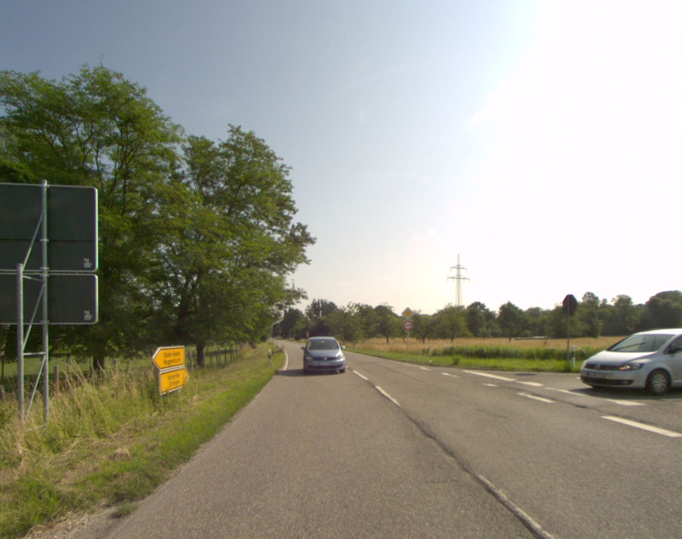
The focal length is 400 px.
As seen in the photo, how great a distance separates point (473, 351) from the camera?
22.0 m

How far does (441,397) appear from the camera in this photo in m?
10.1

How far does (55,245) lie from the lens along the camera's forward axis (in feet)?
18.4

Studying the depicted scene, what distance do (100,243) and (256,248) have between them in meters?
8.07

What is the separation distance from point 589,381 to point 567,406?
1.87 metres

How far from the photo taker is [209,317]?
24.4 meters

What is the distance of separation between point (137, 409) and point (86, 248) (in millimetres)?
3615

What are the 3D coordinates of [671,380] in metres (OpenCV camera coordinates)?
(7.67, 2.60, 9.41)

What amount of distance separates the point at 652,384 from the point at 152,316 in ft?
80.8

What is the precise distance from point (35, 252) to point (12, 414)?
2146 millimetres

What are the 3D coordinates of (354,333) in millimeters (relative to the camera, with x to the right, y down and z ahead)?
(1784, 9244, 57816)

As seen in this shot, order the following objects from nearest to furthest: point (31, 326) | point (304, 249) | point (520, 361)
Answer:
point (31, 326), point (520, 361), point (304, 249)

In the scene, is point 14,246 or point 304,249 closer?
point 14,246

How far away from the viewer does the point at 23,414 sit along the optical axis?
5103mm

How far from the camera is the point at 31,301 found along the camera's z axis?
214 inches

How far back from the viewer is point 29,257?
5513 mm

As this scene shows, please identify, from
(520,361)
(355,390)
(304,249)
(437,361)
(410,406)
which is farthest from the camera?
(304,249)

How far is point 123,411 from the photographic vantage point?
711cm

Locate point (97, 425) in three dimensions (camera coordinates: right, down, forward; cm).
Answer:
(-400, 253, 614)

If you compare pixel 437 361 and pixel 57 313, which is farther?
pixel 437 361

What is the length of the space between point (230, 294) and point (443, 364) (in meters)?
12.3

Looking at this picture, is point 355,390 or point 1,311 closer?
point 1,311

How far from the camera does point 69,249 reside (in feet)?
18.5
